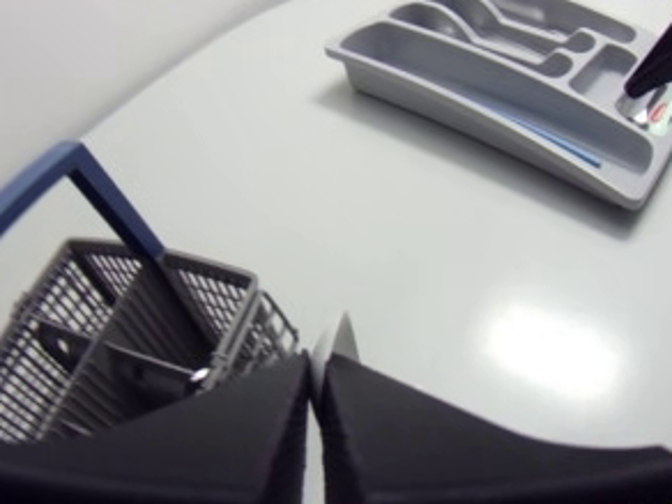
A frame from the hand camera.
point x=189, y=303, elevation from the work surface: 77mm
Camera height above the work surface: 319mm
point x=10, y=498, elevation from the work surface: 280mm
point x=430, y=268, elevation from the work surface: 0mm
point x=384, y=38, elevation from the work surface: 37mm
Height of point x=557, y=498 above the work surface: 271mm
